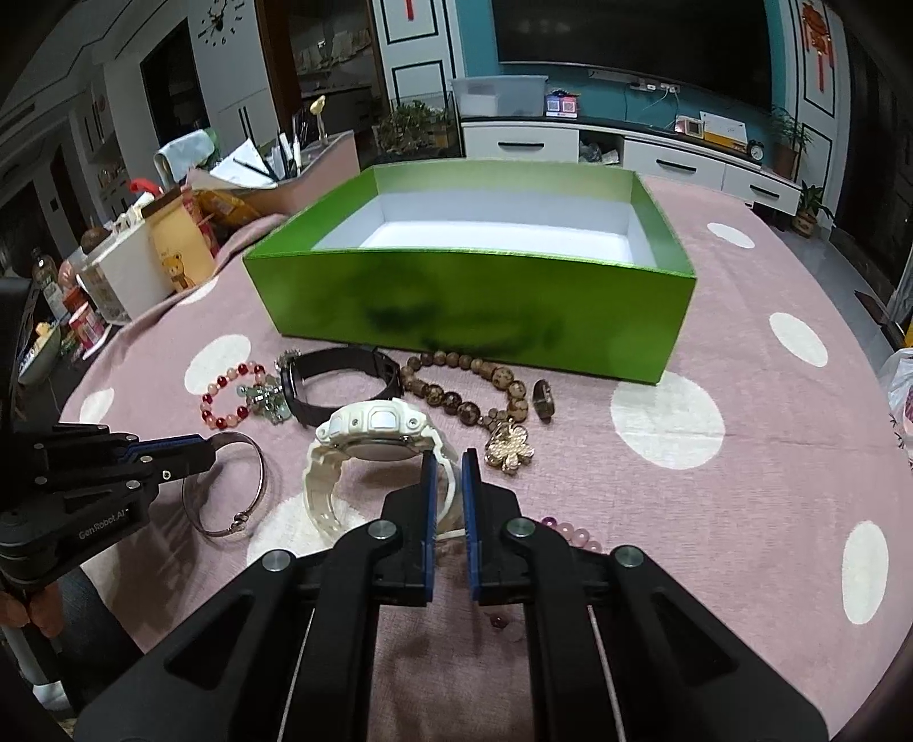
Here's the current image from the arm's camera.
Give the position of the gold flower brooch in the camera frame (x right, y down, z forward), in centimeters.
(2.6, 3.4, 15.6)

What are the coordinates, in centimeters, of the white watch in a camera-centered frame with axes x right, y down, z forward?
(-2.9, 2.3, 12.2)

